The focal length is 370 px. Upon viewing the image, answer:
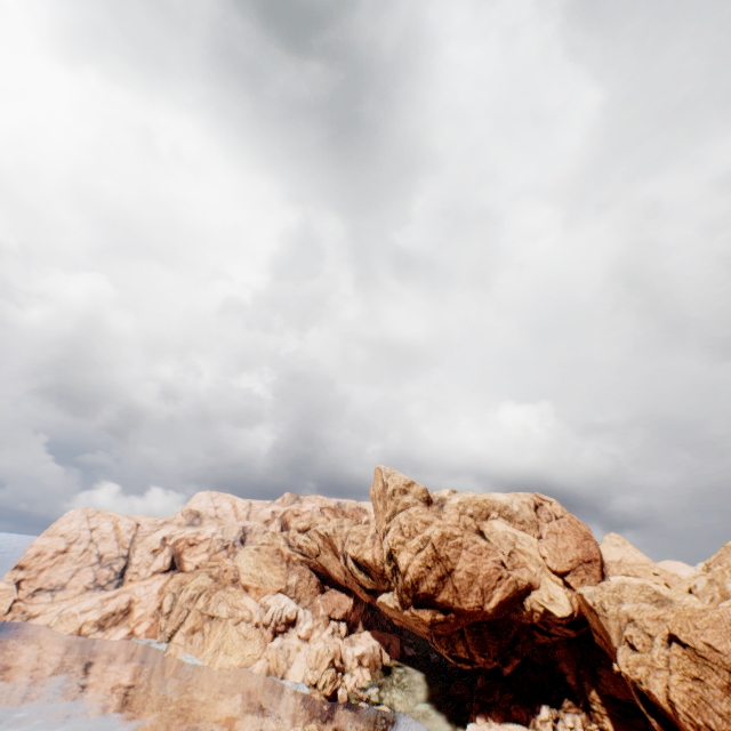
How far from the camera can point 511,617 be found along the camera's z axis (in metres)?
64.9

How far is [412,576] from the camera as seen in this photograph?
61.4 m

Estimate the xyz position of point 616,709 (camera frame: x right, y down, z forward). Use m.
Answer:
(43.54, 59.80, 63.47)

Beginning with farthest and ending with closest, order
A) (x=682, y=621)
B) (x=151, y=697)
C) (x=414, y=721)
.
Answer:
(x=414, y=721), (x=151, y=697), (x=682, y=621)

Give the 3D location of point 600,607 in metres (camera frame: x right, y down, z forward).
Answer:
(33.92, 34.91, 52.81)

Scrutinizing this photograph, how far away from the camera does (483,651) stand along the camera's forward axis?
63844mm

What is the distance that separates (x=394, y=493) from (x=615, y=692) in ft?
163

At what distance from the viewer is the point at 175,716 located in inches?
2272

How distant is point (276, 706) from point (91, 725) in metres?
28.7

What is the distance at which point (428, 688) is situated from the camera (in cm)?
7712

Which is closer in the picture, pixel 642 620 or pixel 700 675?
pixel 700 675

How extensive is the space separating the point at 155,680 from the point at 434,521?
61.2 meters

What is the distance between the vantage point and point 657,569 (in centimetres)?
7506

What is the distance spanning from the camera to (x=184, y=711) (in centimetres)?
5988

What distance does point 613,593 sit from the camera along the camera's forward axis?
53281 mm

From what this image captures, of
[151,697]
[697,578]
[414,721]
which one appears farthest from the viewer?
[414,721]

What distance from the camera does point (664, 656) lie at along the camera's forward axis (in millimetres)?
40656

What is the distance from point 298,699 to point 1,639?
2622 inches

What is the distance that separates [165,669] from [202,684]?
10770mm

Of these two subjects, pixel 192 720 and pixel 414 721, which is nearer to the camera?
pixel 192 720

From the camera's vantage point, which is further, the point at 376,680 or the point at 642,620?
the point at 376,680

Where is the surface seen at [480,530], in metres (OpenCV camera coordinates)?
(22.30, 32.06, 71.00)

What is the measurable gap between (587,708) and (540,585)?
24632 millimetres
